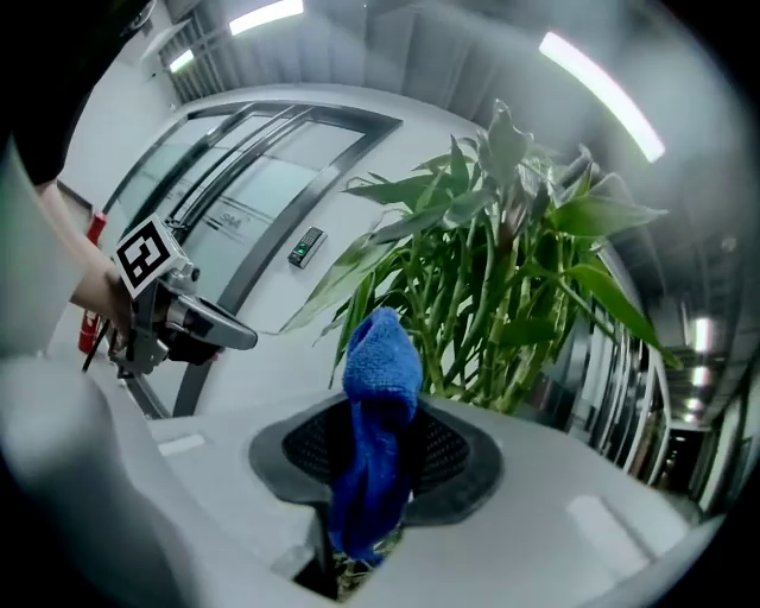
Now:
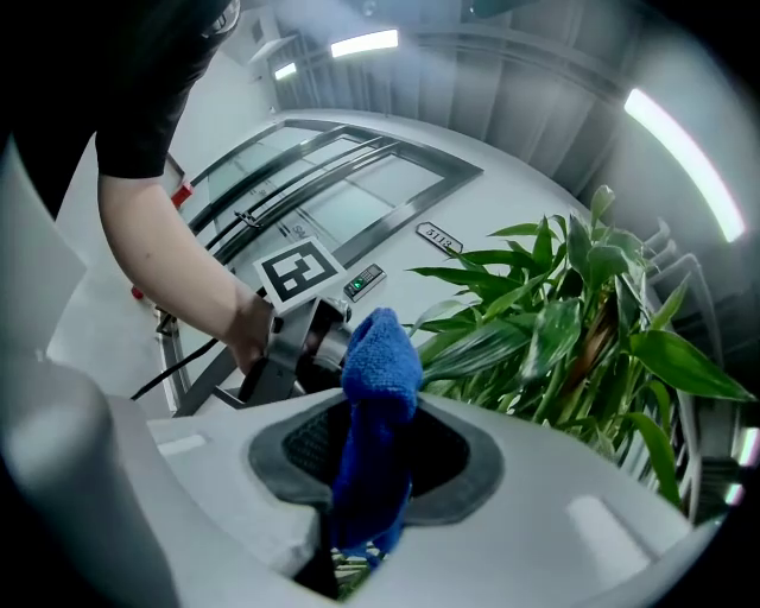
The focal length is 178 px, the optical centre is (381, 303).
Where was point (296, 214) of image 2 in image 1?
[220, 203]
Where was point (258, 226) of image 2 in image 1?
[184, 226]
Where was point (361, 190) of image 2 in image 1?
[283, 162]
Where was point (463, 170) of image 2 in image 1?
[383, 123]
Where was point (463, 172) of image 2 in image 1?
[383, 126]
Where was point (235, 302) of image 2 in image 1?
moved
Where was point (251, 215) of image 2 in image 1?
[174, 219]
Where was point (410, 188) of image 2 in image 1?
[332, 149]
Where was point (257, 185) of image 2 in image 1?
[172, 188]
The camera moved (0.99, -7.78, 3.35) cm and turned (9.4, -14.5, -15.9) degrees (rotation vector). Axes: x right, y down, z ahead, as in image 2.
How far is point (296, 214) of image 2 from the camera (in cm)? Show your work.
In image 1: (220, 203)
Lens distortion: too large to triangulate
Estimated depth ≈ 113.7 cm
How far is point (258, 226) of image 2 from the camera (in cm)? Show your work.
In image 1: (184, 226)
Lens distortion: too large to triangulate
Estimated depth ≈ 104.0 cm
